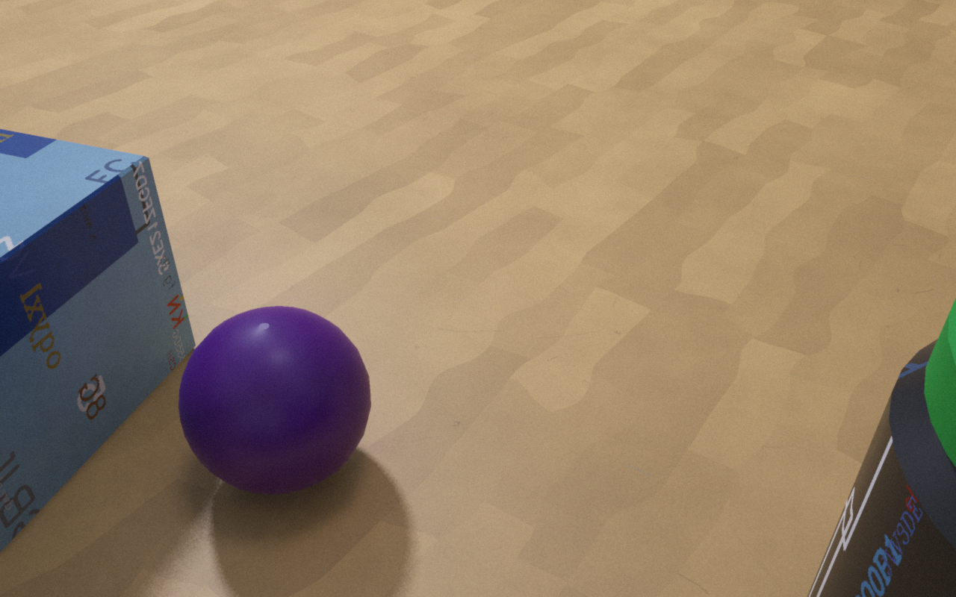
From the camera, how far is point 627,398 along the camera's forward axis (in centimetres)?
25.9

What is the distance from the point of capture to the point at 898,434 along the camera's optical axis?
0.135m

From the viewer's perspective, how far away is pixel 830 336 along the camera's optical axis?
283 millimetres

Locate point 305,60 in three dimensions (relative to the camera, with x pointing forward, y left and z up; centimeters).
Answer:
(47.4, 9.6, 13.3)

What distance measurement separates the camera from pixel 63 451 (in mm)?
226

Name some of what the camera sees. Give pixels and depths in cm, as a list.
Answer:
- ball [274, 400]: 19.8 cm

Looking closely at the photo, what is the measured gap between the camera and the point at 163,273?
9.90 inches

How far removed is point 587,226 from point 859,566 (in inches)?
8.17

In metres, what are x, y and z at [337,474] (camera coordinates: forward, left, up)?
(0.234, 0.039, -0.048)

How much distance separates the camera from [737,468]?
9.31 inches

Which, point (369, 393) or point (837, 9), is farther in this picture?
point (837, 9)

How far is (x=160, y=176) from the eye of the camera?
1.201 feet

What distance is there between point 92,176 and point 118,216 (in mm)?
12

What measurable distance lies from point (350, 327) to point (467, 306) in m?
0.041

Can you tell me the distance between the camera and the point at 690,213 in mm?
345

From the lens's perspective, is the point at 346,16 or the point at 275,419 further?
the point at 346,16

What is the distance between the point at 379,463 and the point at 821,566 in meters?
0.117

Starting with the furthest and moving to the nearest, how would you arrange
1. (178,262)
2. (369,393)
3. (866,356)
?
(178,262) → (866,356) → (369,393)
